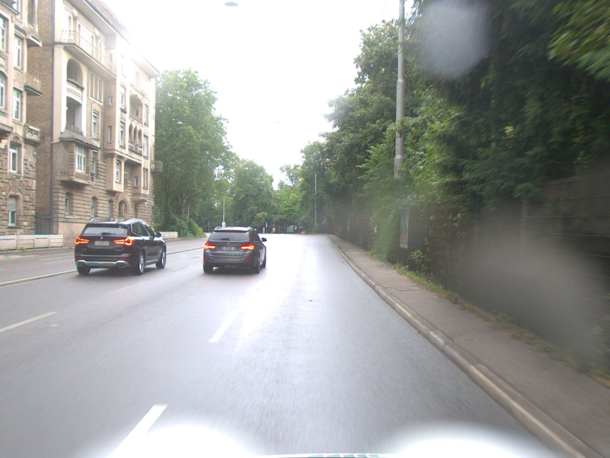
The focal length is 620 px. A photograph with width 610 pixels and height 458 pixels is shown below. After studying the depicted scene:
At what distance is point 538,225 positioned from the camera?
8.23 m

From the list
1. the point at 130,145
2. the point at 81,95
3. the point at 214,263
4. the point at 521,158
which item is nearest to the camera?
the point at 521,158

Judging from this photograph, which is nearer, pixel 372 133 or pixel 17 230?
pixel 372 133

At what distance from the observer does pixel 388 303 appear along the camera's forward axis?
1247 cm

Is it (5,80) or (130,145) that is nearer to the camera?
(5,80)

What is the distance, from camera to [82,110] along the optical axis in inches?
2059

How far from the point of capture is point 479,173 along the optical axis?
9437 mm

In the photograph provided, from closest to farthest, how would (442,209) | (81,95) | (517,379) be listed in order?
(517,379) < (442,209) < (81,95)

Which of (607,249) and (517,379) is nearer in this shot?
(517,379)

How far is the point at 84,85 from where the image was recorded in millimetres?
52433

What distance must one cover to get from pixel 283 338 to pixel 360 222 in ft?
101

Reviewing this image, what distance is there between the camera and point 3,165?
39.3m

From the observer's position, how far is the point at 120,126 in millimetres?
58612

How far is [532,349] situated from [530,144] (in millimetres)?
3849

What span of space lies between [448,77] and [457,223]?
4.36 meters

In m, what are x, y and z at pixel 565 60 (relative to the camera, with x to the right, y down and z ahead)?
(2.88, -1.77, 6.70)

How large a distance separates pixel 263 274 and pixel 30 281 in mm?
6419

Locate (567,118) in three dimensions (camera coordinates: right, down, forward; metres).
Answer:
(3.18, -1.28, 7.36)

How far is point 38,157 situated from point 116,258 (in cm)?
3471

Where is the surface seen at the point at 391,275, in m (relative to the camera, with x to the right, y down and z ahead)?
(2.43, 1.25, 17.21)

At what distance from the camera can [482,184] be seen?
354 inches

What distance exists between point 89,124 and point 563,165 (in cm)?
5053

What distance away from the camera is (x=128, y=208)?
64770 mm
